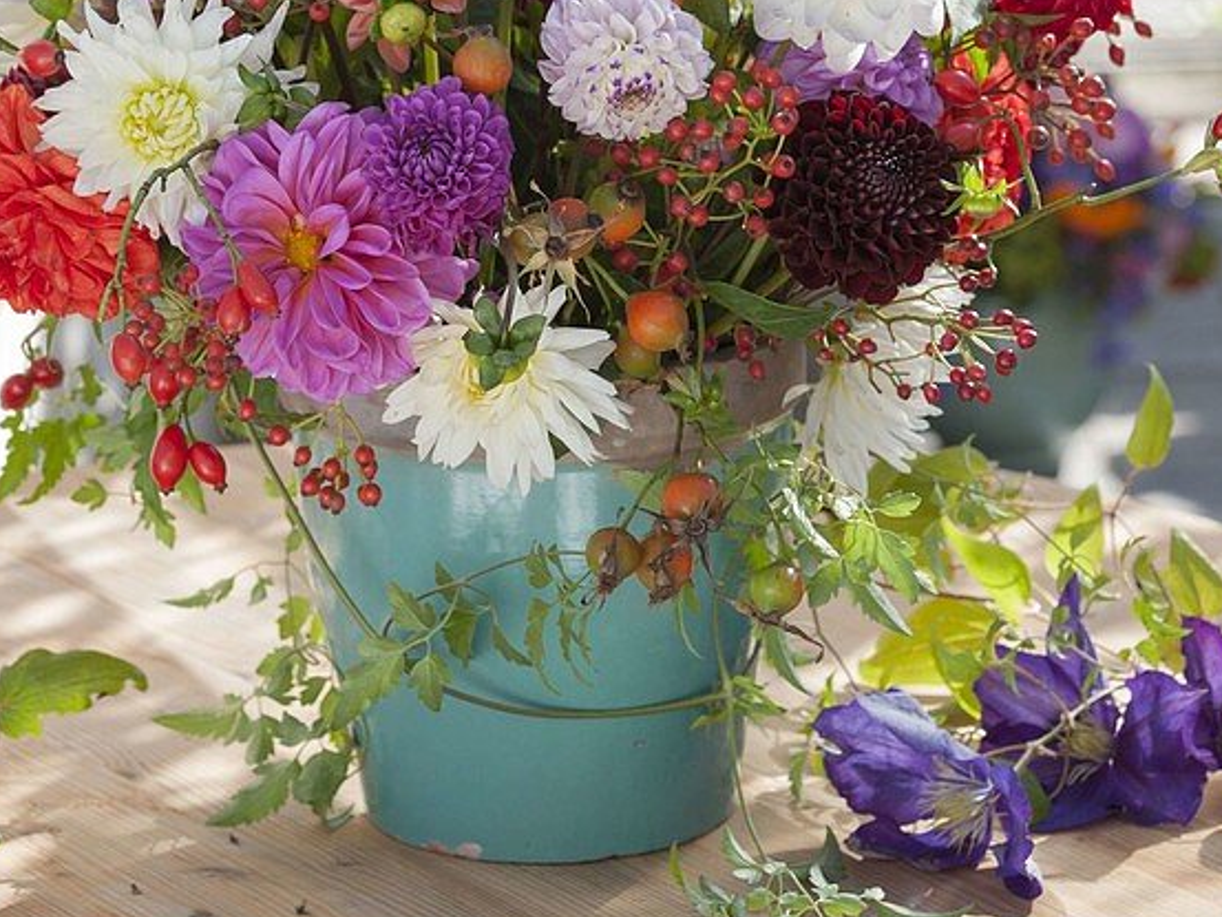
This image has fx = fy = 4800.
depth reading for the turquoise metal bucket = 6 feet
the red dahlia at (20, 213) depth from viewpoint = 6 feet
